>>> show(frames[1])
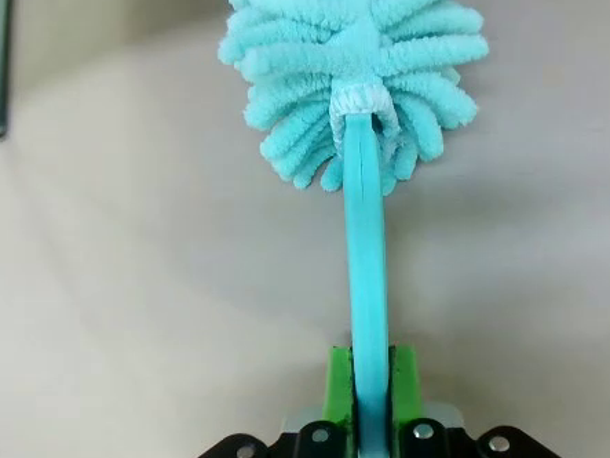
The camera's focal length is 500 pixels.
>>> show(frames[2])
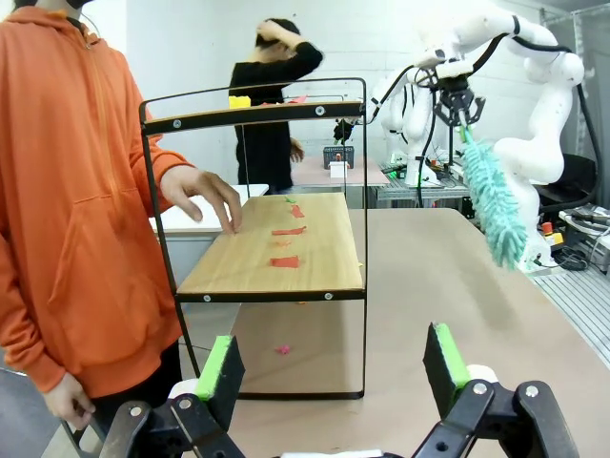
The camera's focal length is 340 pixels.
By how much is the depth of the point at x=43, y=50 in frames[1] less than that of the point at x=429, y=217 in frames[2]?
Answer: 80.2 cm
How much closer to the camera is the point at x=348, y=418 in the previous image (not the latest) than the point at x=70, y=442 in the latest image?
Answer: 93.3 cm
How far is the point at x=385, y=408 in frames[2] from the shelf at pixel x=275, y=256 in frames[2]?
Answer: 23.1 cm
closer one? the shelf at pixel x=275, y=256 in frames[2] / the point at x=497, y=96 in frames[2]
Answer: the shelf at pixel x=275, y=256 in frames[2]
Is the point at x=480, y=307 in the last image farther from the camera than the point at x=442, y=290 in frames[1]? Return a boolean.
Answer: true
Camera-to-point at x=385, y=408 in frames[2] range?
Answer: 37.8 cm
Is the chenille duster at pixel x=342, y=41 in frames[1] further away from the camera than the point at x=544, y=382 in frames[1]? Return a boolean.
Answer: false
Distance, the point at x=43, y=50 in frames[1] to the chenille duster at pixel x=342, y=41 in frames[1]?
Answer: 18.5 cm
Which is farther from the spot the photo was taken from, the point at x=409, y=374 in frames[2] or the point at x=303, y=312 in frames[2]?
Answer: the point at x=303, y=312 in frames[2]
